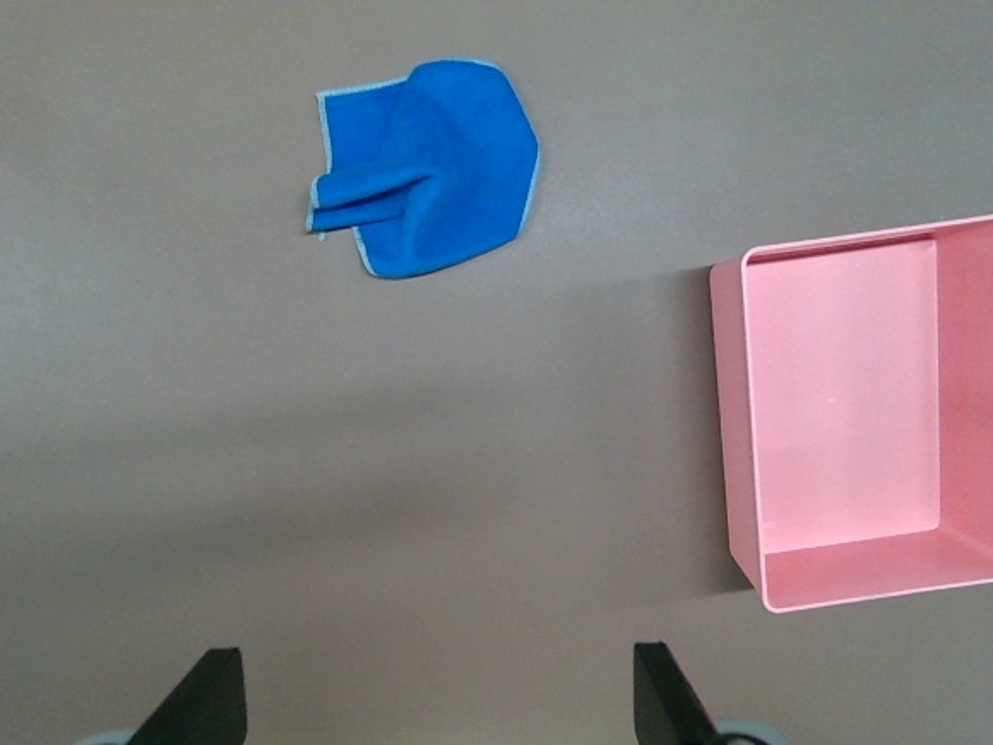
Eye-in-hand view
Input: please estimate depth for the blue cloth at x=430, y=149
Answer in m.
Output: About 0.598 m.
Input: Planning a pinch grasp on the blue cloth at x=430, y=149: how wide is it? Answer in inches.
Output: About 8.3 in.
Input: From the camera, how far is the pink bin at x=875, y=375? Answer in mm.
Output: About 649 mm.
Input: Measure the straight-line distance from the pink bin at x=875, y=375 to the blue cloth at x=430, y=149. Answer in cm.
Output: About 48.2 cm.
